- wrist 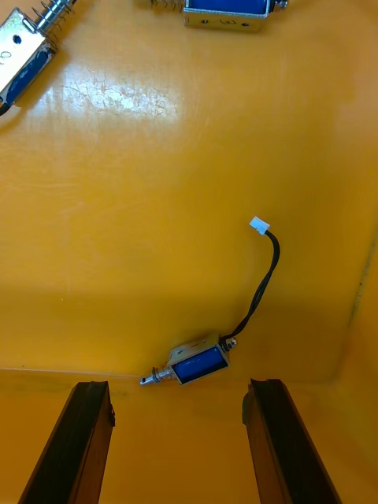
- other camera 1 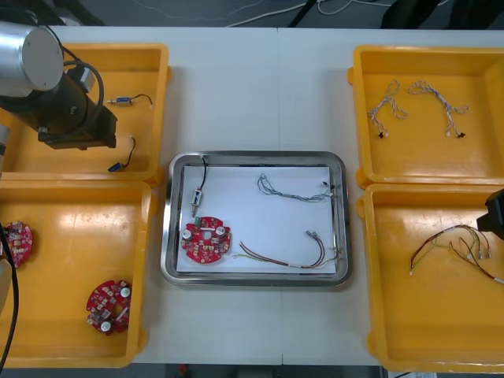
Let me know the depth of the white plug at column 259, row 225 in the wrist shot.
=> 14.3 cm.
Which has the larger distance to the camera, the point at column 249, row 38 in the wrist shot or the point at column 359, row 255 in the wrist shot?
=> The point at column 359, row 255 in the wrist shot.
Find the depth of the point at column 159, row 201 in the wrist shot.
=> 14.4 cm.
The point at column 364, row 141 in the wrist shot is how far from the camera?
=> 13.6 cm.
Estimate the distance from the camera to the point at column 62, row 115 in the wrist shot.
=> 13.1 cm.
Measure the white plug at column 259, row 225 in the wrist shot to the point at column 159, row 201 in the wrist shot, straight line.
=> 4.8 cm.
